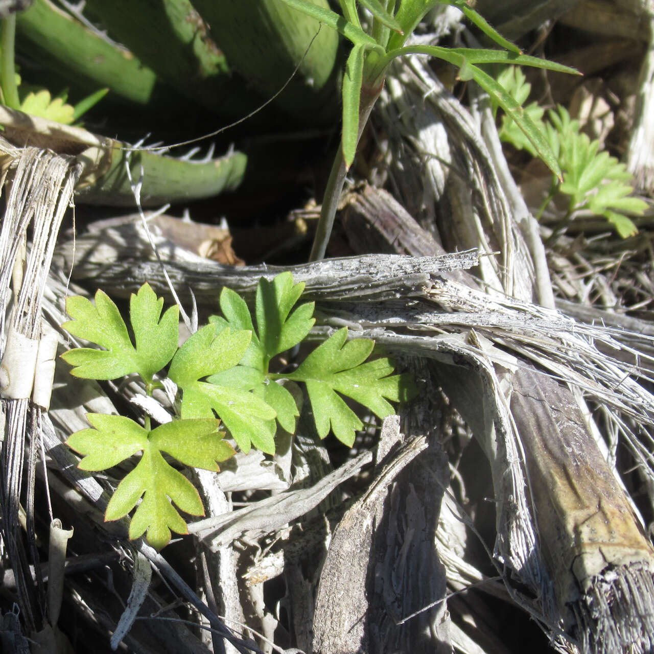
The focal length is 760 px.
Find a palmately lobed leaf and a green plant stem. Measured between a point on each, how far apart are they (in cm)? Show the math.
Palmately lobed leaf: at (152, 468), depth ≈ 15.8 cm
Green plant stem: at (339, 180), depth ≈ 17.0 cm
Difference in the image plane ≈ 7.3 cm
Depth difference = 17.0 - 15.8 = 1.2 cm
Distance = √(difference in the image plane² + depth difference²) = √(7.3² + 1.2²) = 7.4 cm
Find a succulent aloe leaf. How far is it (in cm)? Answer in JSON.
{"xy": [163, 178], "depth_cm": 20.5}
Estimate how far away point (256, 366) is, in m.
0.179
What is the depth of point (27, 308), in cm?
16.9
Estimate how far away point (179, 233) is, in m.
0.224
